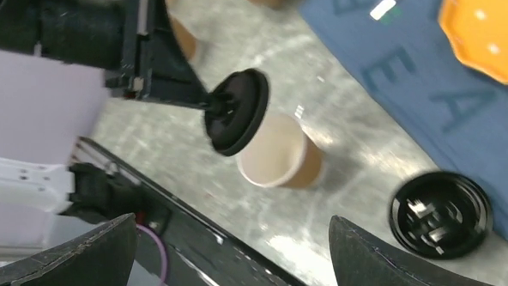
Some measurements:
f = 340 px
Suppose the right side of the image were blacked out. Would the lid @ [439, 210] be hidden? Yes
Hit the lid from its right side, as seen in the image: would it move toward the picture's middle? Yes
